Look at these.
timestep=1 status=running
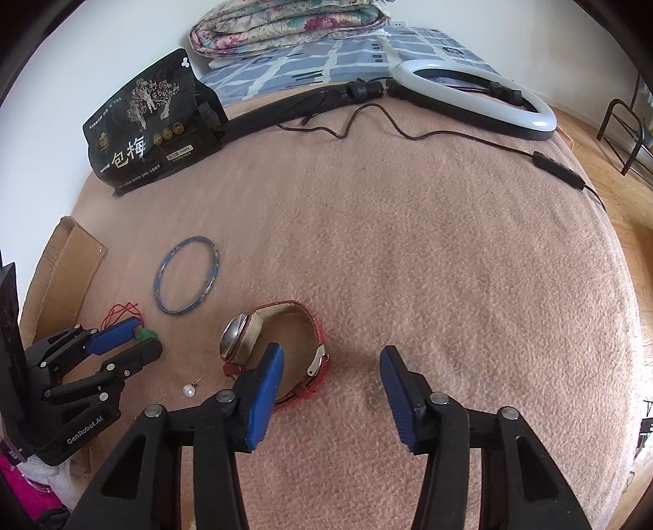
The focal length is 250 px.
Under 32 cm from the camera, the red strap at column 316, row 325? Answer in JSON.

{"result": true}

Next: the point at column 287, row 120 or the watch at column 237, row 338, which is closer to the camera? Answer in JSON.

{"result": "watch at column 237, row 338"}

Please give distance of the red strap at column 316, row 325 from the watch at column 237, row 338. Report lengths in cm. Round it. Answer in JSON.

{"result_cm": 4}

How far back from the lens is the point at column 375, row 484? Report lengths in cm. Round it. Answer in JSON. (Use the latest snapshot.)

{"result_cm": 10}

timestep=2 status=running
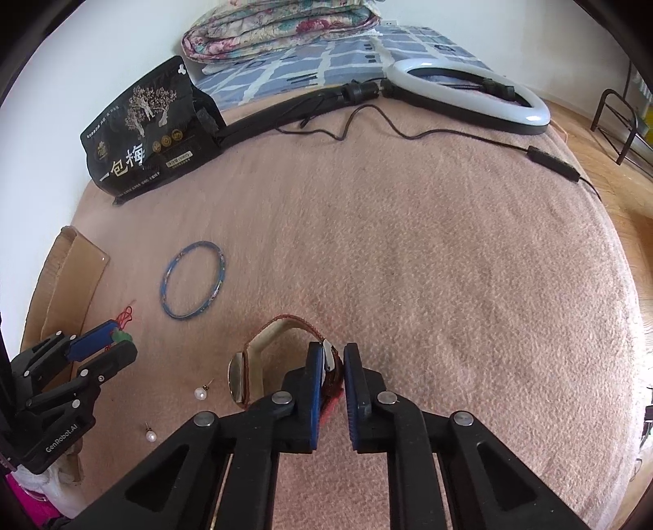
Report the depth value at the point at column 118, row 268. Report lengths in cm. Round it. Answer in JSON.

{"result_cm": 22}

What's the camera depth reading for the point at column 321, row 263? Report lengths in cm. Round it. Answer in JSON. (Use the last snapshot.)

{"result_cm": 17}

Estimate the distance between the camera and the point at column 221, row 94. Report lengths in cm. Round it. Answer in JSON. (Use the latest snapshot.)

{"result_cm": 43}

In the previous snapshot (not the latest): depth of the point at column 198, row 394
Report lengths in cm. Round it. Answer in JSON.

{"result_cm": 14}

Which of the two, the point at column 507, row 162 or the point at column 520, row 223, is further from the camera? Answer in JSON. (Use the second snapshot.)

{"result": "point at column 507, row 162"}

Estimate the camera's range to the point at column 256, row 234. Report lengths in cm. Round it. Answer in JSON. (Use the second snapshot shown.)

{"result_cm": 19}

